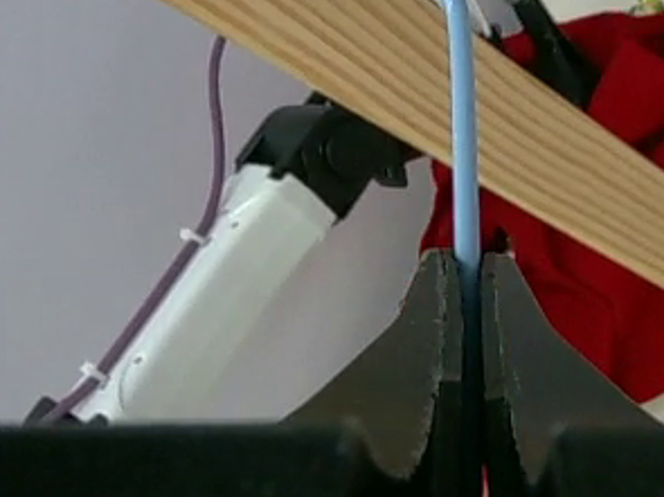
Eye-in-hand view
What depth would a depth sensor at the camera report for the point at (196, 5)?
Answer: 11 inches
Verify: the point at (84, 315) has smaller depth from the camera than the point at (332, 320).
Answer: Yep
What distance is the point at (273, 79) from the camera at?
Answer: 35 inches
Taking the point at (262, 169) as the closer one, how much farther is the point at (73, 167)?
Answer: 10 inches
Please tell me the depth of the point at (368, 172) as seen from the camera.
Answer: 22 inches
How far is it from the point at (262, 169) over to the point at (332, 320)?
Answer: 17 inches
